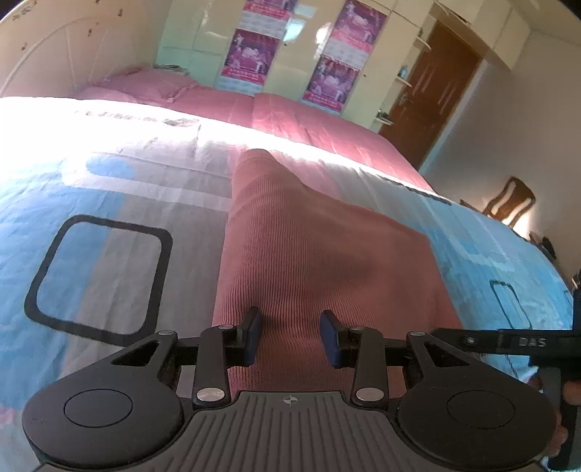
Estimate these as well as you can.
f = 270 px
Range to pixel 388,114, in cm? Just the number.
262.9
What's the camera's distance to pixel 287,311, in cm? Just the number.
15.4
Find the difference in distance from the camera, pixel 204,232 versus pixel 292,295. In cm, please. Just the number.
8.9
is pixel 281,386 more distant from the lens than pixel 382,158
No.
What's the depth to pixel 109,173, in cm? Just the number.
25.1
